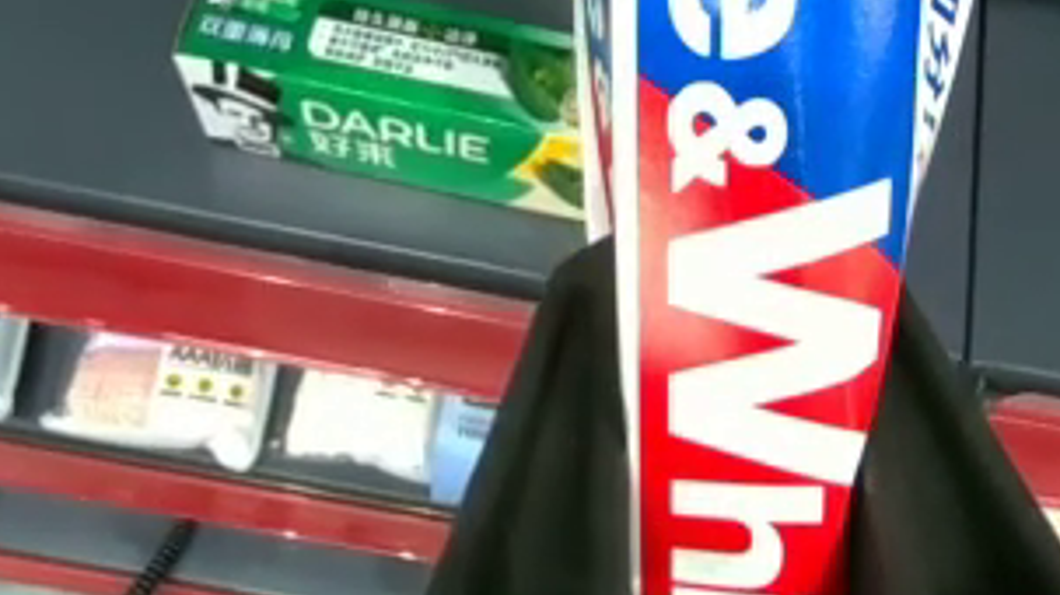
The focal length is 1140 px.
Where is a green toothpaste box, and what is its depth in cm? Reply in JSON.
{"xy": [372, 85], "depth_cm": 30.1}
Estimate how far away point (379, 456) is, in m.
0.722
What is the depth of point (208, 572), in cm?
107.6
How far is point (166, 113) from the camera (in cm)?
34.6
